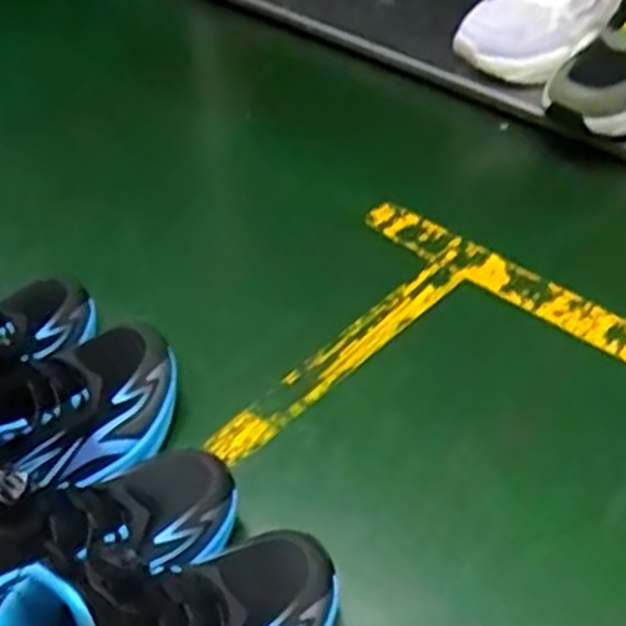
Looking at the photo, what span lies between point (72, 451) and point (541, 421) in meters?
0.320

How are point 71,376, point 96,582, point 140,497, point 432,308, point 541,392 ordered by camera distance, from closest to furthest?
point 96,582
point 140,497
point 71,376
point 541,392
point 432,308

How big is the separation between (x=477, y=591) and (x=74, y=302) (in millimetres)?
352

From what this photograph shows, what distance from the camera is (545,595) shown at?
1.654ft

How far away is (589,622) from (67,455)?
332 mm

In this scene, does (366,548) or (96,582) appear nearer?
(96,582)

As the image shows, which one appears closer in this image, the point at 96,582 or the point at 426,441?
the point at 96,582

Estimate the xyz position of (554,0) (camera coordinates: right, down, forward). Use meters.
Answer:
(0.235, -0.300, 0.898)

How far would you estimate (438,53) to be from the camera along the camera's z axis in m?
1.027

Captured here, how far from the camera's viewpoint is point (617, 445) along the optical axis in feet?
1.934

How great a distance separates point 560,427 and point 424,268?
7.64 inches

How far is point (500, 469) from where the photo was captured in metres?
0.574

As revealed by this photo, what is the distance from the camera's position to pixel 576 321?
68.1 cm

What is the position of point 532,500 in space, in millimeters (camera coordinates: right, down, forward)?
(143, 122, 554)

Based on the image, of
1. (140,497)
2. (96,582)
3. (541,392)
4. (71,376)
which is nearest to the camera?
(96,582)

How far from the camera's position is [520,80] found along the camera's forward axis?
901 mm

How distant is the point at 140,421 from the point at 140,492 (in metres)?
0.084

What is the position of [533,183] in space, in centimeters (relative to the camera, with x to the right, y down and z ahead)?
(21.4, -12.3, 87.0)

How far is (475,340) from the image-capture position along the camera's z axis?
0.667 meters

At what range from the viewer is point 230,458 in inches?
23.29

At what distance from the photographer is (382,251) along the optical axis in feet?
2.542

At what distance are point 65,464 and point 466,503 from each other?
0.843ft

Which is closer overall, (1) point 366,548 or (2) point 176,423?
(1) point 366,548
